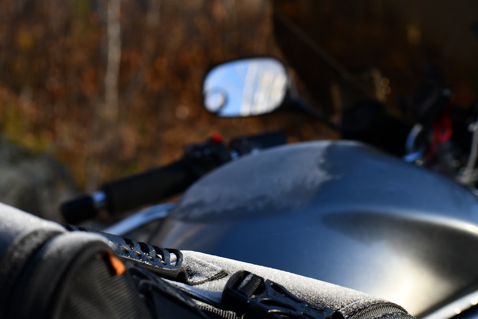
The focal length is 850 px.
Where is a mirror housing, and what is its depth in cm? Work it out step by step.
Location: (246, 87)
Edge pixels: (203, 95), (290, 80)
Size in the image = sqrt((290 - 203)^2 + (95 - 80)^2) = 88 px
Physical size: about 13.3 cm
Distance = focal length * physical size / size in the image = 850 * 13.3 / 88 = 128.5 cm
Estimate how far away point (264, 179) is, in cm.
87.8
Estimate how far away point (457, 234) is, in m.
0.83
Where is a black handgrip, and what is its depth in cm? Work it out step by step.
Location: (147, 186)
Edge pixels: (107, 200), (193, 174)
Size in the image = sqrt((193 - 107)^2 + (200 - 174)^2) = 90 px
Physical size: about 11.9 cm
Distance = focal length * physical size / size in the image = 850 * 11.9 / 90 = 112.4 cm
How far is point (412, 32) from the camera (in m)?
1.15
